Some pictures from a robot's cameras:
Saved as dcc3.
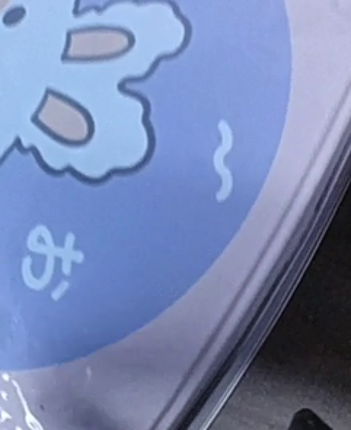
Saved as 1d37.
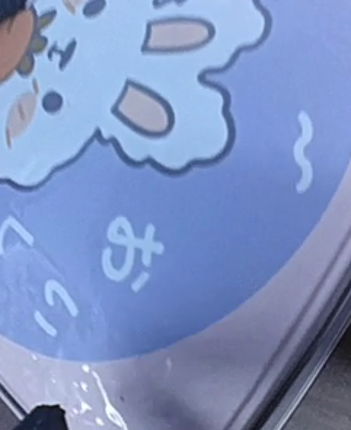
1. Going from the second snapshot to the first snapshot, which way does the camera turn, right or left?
Right
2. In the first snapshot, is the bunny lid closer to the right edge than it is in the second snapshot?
No
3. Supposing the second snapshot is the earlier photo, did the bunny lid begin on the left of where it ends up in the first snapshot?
No
